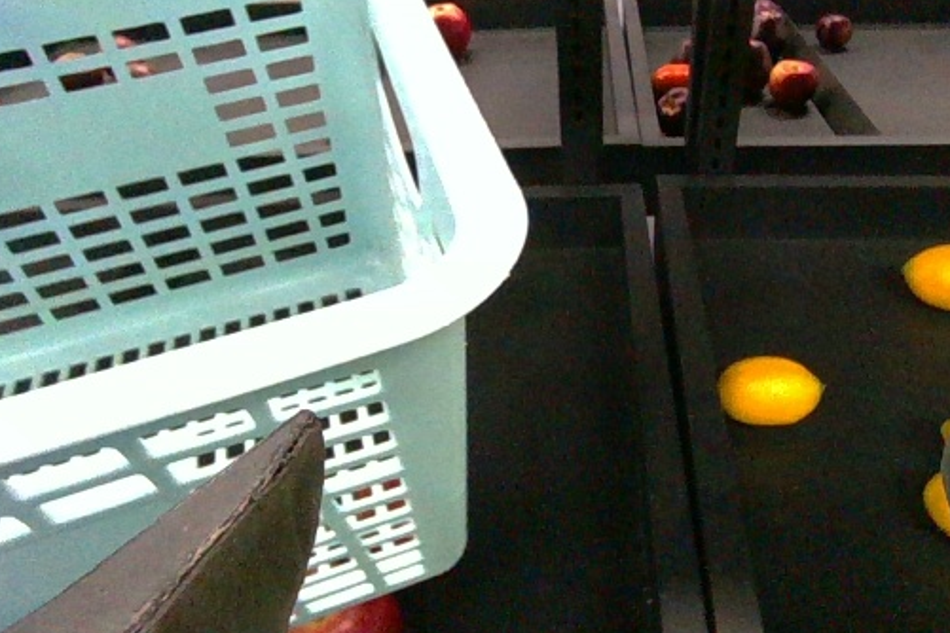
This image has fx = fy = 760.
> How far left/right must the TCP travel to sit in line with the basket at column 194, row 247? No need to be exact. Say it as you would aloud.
left two hundred twenty millimetres
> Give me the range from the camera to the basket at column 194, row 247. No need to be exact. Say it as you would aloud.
four hundred twenty millimetres
